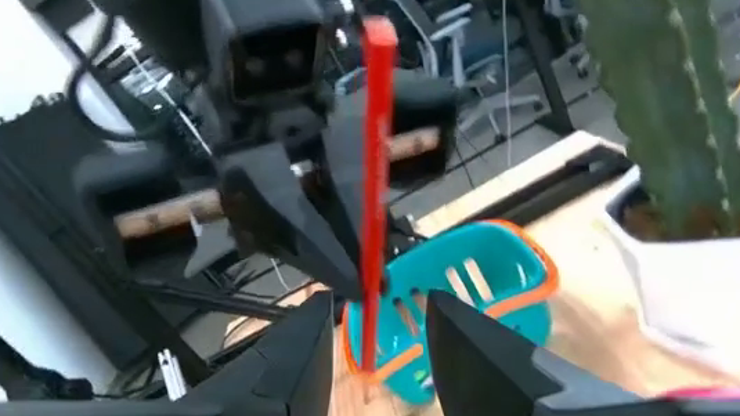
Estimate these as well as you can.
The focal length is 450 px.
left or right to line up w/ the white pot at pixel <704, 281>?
right

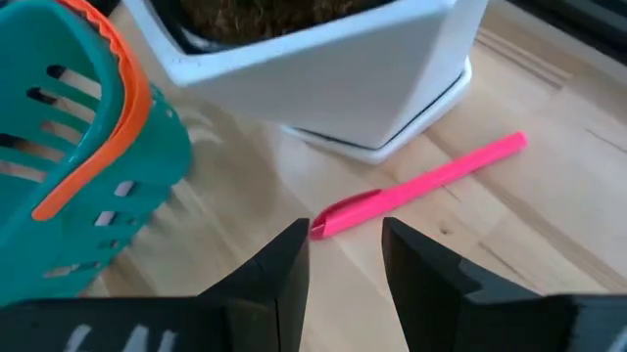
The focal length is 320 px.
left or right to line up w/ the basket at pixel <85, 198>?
left

